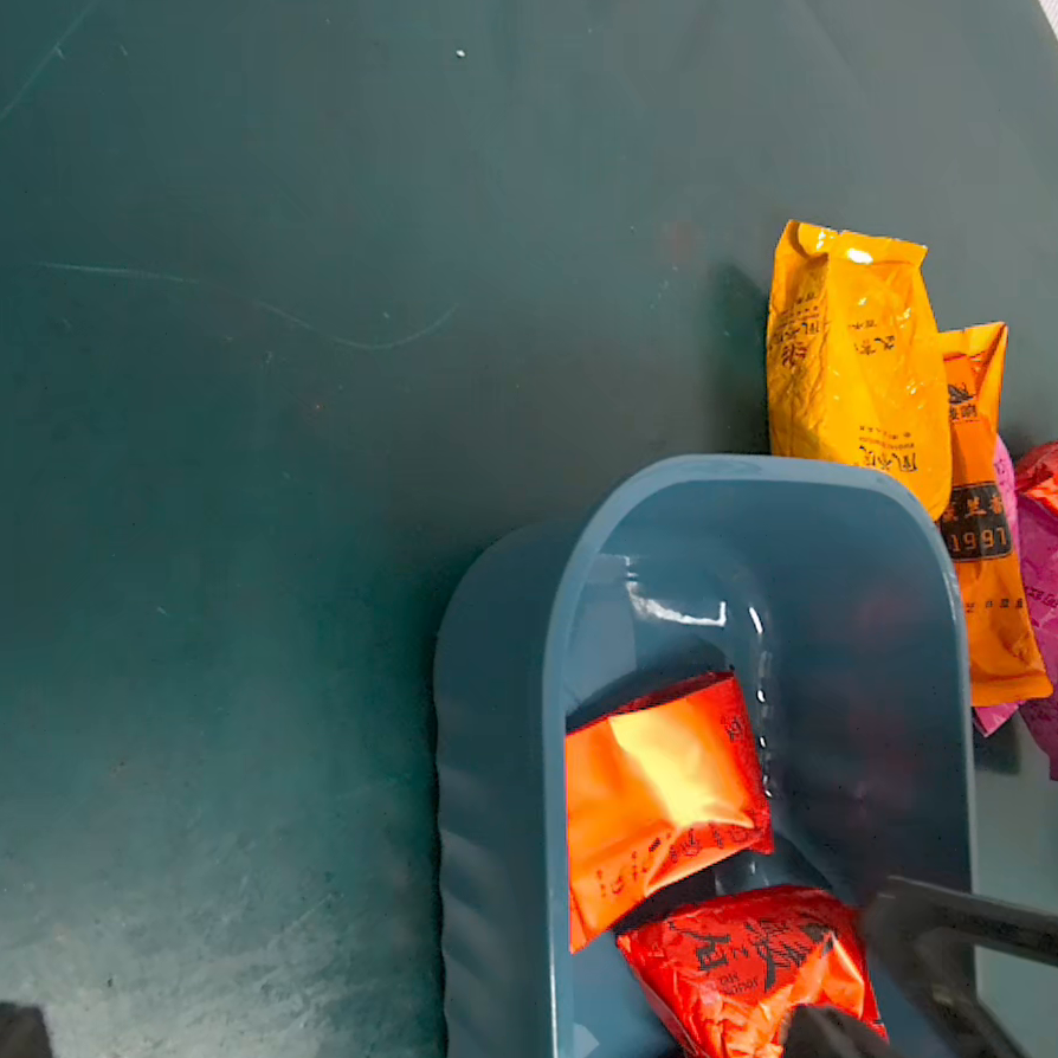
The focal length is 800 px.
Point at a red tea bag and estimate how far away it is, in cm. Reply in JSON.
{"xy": [750, 957], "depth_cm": 23.0}
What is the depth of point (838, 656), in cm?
24.9
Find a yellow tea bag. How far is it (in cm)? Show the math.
Position in the image: (852, 321)
Edge pixels: (767, 377), (942, 365)
Span in the image = √((942 − 767)² + (377 − 365)²) = 175 px
Physical span ≈ 6.2 cm
Distance = focal length × physical span / span in the image = 800 × 6.2 / 175 = 28.3 cm
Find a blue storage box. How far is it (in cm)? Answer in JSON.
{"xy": [774, 567], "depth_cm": 25.5}
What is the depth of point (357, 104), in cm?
21.2
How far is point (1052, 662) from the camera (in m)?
0.332
